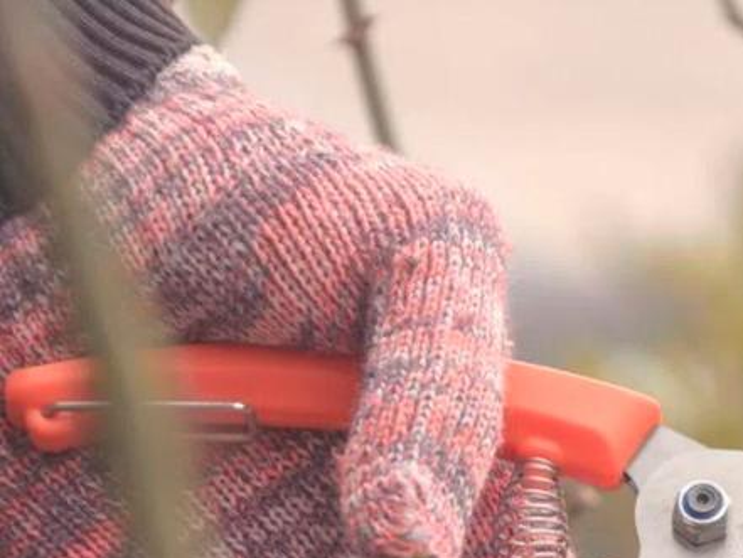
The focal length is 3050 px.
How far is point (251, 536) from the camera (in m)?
0.601
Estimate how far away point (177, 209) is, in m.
0.594
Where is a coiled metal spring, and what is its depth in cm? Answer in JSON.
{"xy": [539, 523], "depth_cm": 61.1}
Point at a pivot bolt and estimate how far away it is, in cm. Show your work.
Pixel: (701, 513)
Endpoints: (696, 543), (706, 481)
Apparent size = √((706 − 696)² + (543 − 481)²) = 63 px
True size ≈ 1.3 cm
Distance from the camera = focal length × true size / apparent size = 3050 × 1.3 / 63 = 62.9 cm
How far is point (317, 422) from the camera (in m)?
0.601
